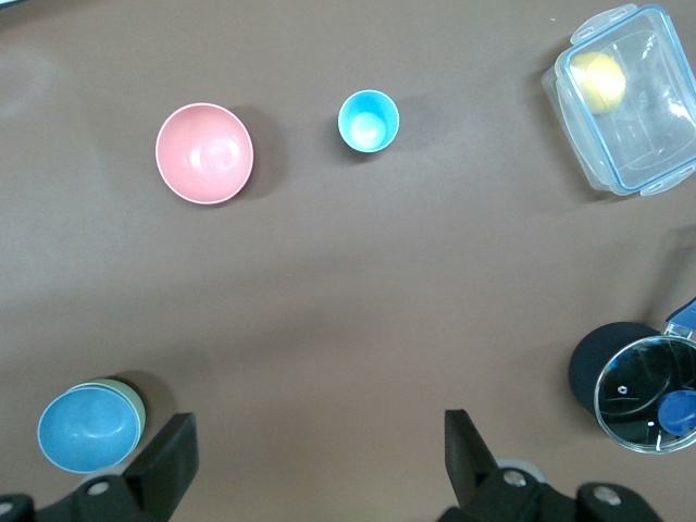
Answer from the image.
<question>camera to the green bowl located at x=134, y=395 distance pls
Answer in millimetres.</question>
<answer>659 millimeters</answer>
<question>From the camera, how far is the point at x=450, y=224? Answer in millimetres.</question>
<answer>626 millimeters</answer>
<question>closest to cam between the point at x=460, y=417 and the point at x=62, y=477?</question>
<answer>the point at x=460, y=417</answer>
<question>Of the point at x=617, y=337 and the point at x=39, y=506, which lies nearer to the camera?</question>
<answer>the point at x=617, y=337</answer>
<question>i need the depth for the point at x=626, y=327
Answer in millimetres.</question>
<answer>614 millimeters</answer>
<question>What's the camera's distance to the point at x=606, y=195? Answer in millimetres.</question>
<answer>611 millimeters</answer>
